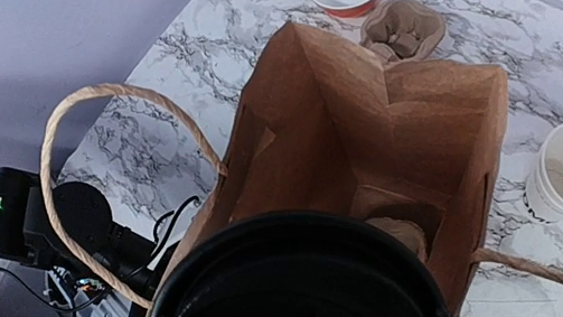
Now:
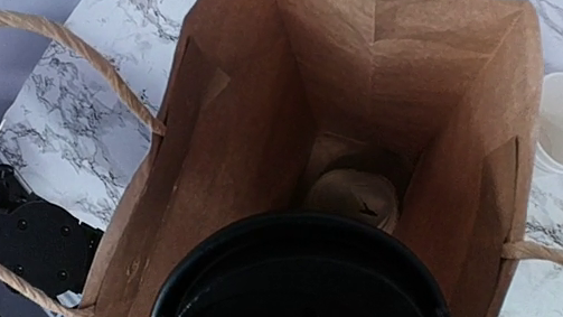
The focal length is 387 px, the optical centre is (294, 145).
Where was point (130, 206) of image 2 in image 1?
[200, 229]
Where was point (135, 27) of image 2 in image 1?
[193, 87]
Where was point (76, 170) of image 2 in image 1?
[135, 215]
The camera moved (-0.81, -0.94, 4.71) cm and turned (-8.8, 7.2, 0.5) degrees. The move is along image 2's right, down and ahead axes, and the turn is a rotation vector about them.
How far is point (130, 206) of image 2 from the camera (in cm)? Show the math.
Same point in image 1: (200, 229)
Lens distortion: too large to triangulate
Depth by eye ≈ 13.7 cm
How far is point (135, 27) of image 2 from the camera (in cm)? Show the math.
Same point in image 1: (193, 87)
Lens distortion: too large to triangulate
Depth by eye ≈ 52.9 cm
